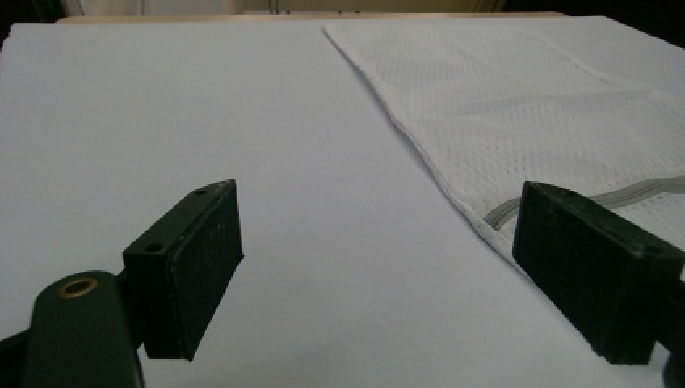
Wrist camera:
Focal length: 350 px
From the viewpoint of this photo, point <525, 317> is 17.0 centimetres away.
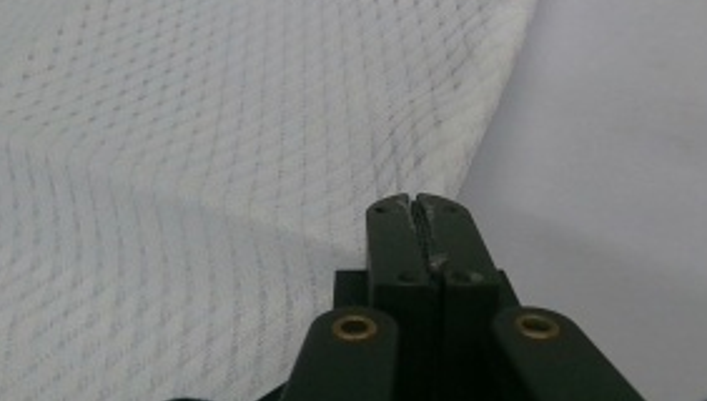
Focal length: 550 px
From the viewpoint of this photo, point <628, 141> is 13.6 centimetres away.
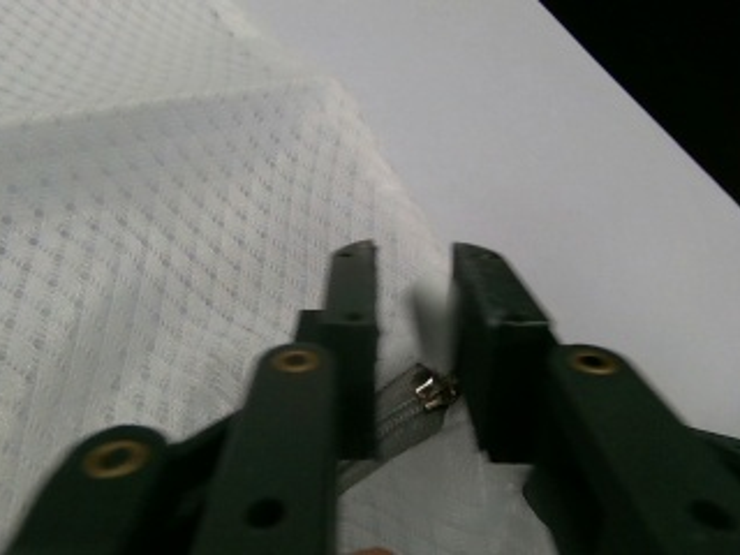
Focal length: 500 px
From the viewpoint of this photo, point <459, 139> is 22.9 centimetres away.
